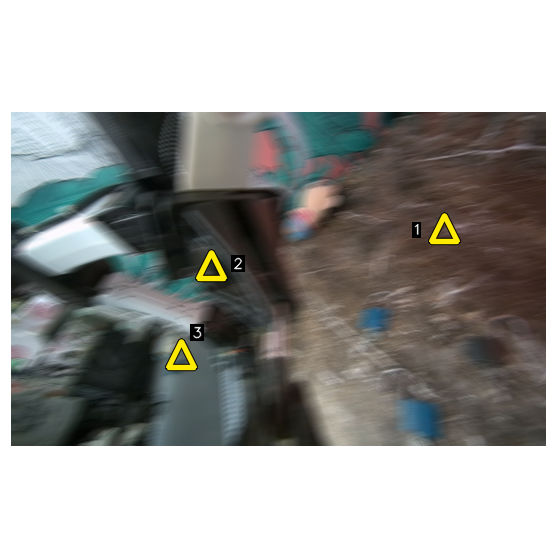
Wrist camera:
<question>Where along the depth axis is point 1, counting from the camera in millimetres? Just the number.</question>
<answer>335</answer>
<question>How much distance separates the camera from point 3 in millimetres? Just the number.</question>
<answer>753</answer>
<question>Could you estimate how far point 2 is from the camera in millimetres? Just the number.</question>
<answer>135</answer>
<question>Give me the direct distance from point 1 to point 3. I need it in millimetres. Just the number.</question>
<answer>876</answer>
